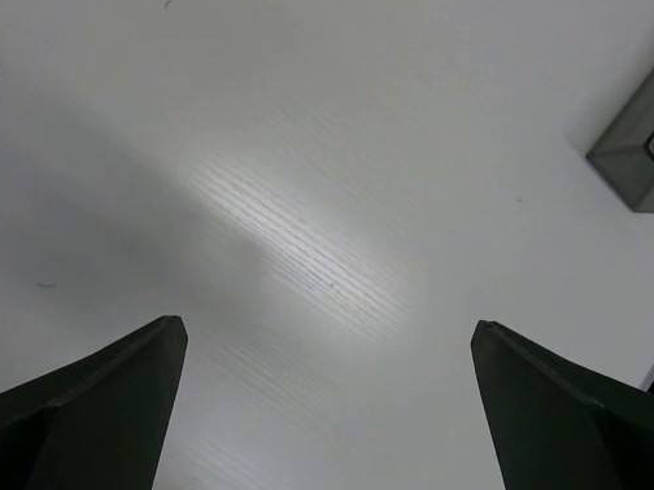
### Find the depth of point (312,345). (in metres)
0.371

### Which one is closer up, point (338,414) or point (88,450)?
point (88,450)

### How long would a straight line from point (140,441) to point (88,450) be (metres)?
0.026

### Along the viewing direction, how far away is point (587,60) (metres)?
0.413

### I want to know how far point (562,4) is from the camera. (in metres)
0.405

### the depth at point (143,471) (metres)?
0.117

